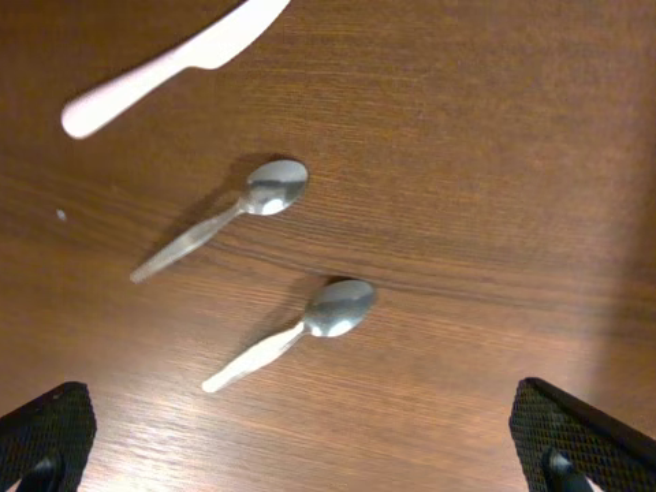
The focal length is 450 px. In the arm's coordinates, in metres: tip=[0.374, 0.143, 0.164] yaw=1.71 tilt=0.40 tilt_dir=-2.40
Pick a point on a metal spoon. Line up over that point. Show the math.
Metal spoon: at (339, 306)
Going straight down, the gripper lands at: (372, 268)
Error right in the picture ≈ -0.018 m
Error up in the picture ≈ -0.022 m
Picture right, in the arm's axes = (cos(yaw), sin(yaw)) = (cos(1.71), sin(1.71)) = (-0.139, 0.990)
Picture up, in the arm's axes = (-sin(yaw), cos(yaw)) = (-0.990, -0.139)
Move = error right × picture right + error up × picture up = -0.018 × (-0.139, 0.990) + (-0.022) × (-0.990, -0.139) = (0.024, -0.015) m
Goal = tip + move = (0.374, 0.143) + (0.024, -0.015) = (0.398, 0.128) m
Distance to move = √(0.024² + (-0.015)²) = 0.028 m
Lined up before the move (within 0.02 m)? 0.028 ≥ 0.02, so no
